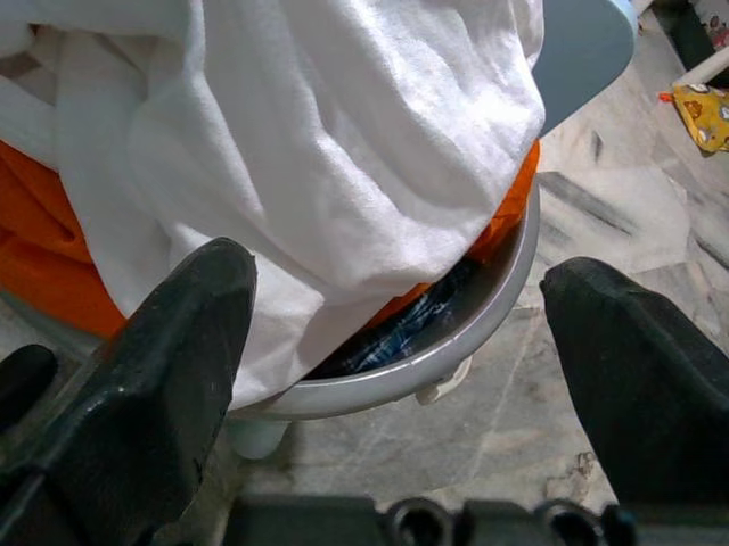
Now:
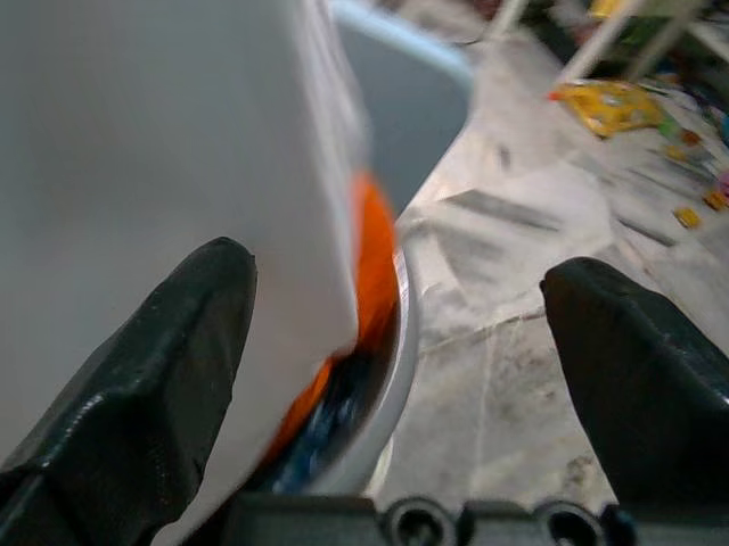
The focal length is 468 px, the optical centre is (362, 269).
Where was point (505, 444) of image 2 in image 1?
[522, 418]
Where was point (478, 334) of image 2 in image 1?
[525, 312]
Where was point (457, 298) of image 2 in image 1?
hidden
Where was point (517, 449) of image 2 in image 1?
[533, 427]
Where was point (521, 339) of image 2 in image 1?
hidden
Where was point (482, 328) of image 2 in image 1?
[530, 306]
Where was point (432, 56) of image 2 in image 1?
[607, 0]
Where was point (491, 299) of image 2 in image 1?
hidden
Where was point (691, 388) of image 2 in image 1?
on the gripper
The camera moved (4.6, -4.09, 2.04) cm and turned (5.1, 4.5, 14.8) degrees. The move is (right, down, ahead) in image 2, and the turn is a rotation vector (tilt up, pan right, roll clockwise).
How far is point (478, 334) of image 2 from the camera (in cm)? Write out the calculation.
Match in image 1: (525, 312)
Lens distortion: small
Without the rotation = (525, 312) rotated by (-5.1, -4.5, -14.8) degrees = (497, 314)
Parallax in y = 314 - 334 = -20 px
Pixels from centre = 314 - 269 = 45 px
Depth = (focal length · move down - pixels from centre · move ahead) / parallax = (468 · (-4.09) - 45 · 2.04) / (-20) = (-1914.12 - 91.8) / (-20) = -2005.92 / (-20) = 100.3 cm
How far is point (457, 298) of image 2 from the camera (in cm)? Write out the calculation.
Match in image 1: hidden, so can't triangulate
Depth ≈ 104.6 cm
